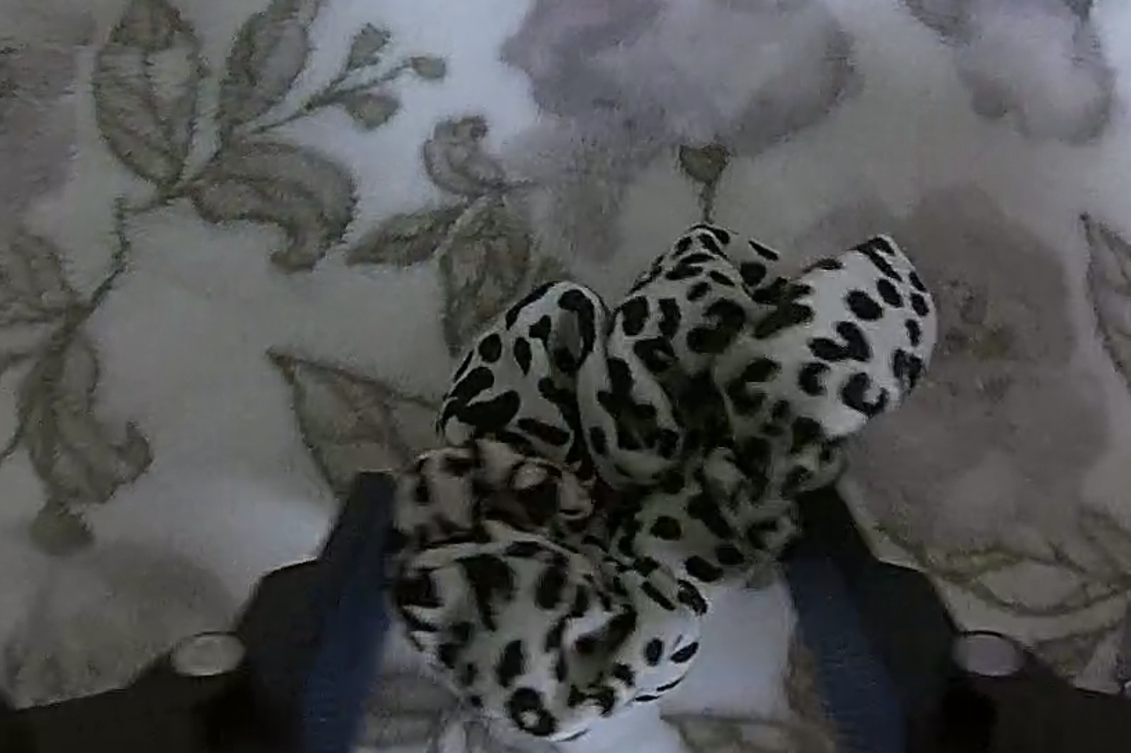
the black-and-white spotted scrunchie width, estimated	0.052 metres
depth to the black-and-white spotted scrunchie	0.116 metres
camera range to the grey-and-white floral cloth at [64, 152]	0.153 metres
